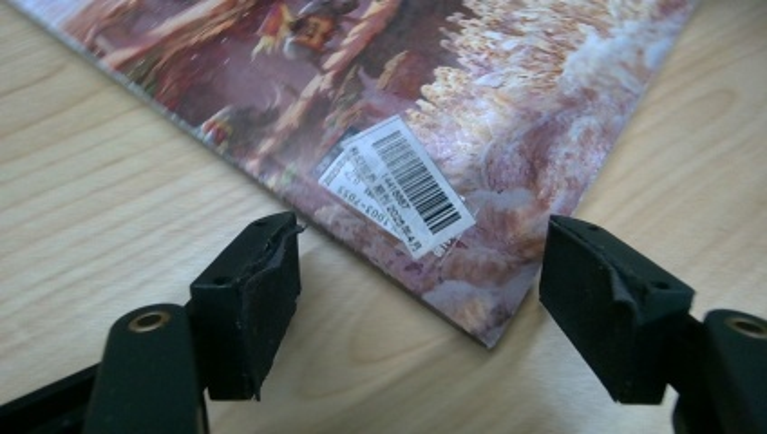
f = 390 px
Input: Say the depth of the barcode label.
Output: ~10.9 centimeters
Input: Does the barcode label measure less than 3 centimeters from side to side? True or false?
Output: true
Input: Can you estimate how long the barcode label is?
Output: ~4.0 centimeters
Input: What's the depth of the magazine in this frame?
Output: ~11.7 centimeters
